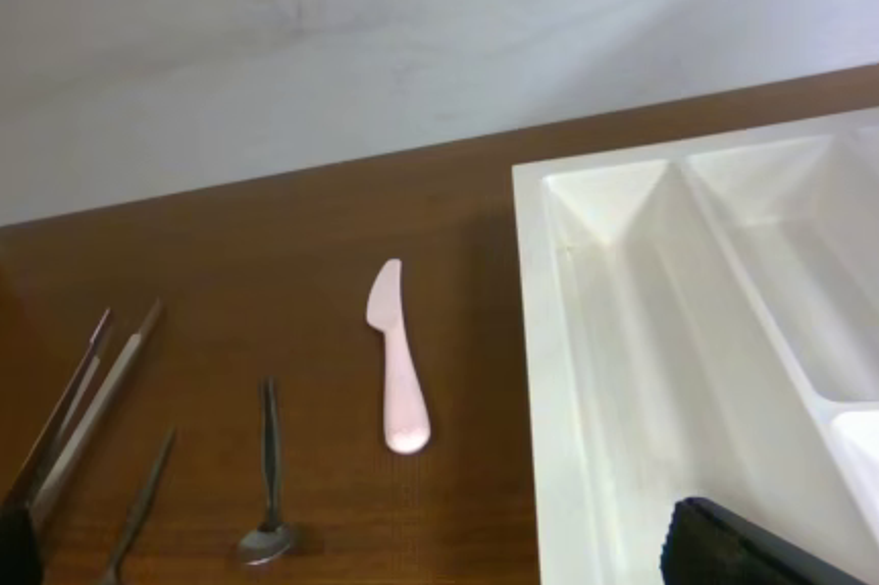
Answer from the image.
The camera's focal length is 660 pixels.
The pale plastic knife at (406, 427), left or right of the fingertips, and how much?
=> Best guess: 0.9 in to the right.
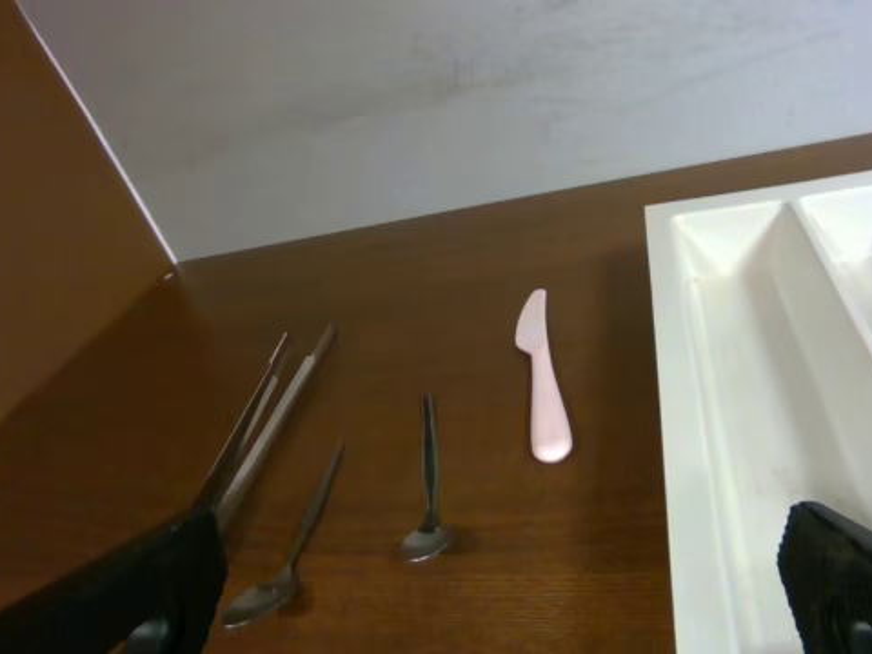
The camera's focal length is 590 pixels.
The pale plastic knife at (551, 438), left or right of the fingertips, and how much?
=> Best guess: 0.9 in to the right.
